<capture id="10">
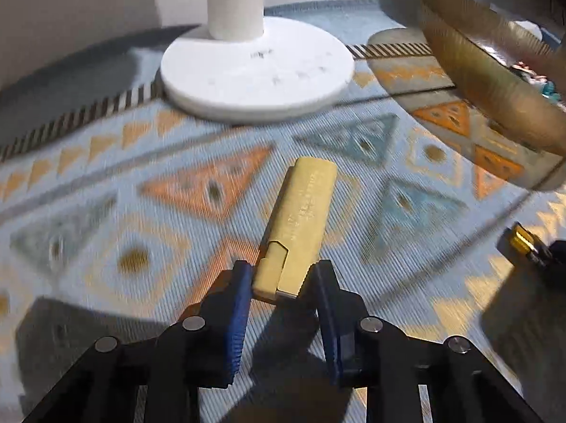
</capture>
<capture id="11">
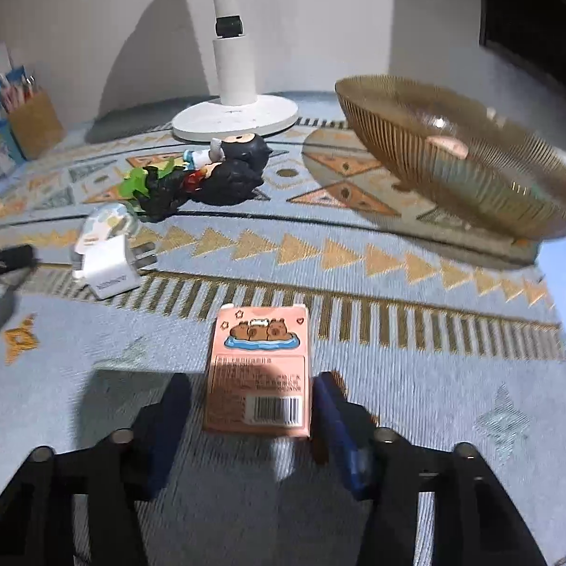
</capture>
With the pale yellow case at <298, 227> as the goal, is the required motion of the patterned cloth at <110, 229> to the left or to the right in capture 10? right
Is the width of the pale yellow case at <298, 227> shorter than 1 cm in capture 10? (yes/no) no
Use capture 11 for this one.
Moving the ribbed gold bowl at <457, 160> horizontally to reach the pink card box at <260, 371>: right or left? left
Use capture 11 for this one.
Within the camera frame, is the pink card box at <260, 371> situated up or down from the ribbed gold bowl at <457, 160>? down
